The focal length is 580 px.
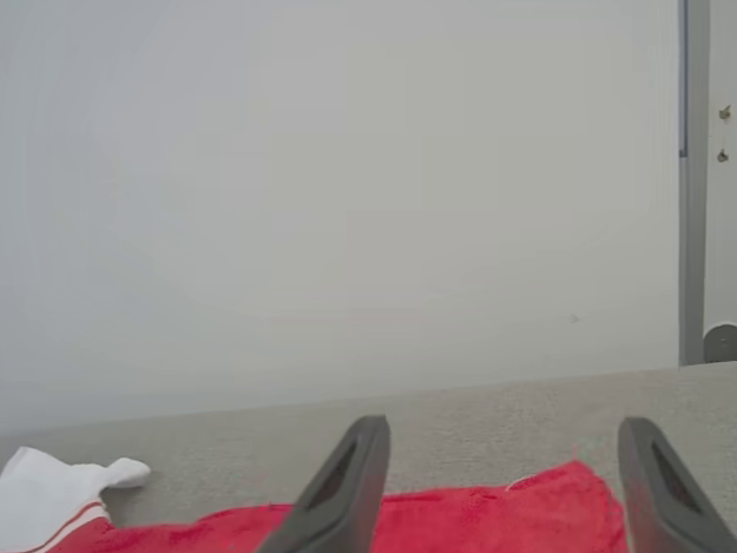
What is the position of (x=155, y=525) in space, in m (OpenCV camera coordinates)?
(-0.115, 0.137, 0.336)

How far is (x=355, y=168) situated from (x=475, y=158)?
0.360 feet

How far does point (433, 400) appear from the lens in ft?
1.300

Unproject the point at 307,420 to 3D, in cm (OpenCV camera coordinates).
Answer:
(-4.2, 10.2, 42.0)

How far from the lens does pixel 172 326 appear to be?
677 millimetres

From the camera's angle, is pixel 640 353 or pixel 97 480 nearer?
pixel 97 480

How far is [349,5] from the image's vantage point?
0.491m

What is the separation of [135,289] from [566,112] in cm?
47.3

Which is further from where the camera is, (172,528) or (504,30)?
(504,30)

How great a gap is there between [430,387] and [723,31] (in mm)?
446

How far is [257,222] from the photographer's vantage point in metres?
0.597

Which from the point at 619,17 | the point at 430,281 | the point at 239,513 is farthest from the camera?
the point at 430,281

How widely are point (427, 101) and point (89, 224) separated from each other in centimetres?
36.6

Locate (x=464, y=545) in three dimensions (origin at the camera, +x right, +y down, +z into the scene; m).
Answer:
(0.043, 0.123, 0.253)

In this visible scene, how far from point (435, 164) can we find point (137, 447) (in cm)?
32.6

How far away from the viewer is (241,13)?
0.518 m

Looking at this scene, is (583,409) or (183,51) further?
(183,51)

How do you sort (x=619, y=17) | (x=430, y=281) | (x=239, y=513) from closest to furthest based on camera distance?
1. (x=239, y=513)
2. (x=619, y=17)
3. (x=430, y=281)

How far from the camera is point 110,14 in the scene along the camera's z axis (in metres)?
0.548

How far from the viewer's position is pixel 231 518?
323 millimetres

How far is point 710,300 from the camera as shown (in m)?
0.581

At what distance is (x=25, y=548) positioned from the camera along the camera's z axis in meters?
0.360

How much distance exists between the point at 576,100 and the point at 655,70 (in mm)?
66
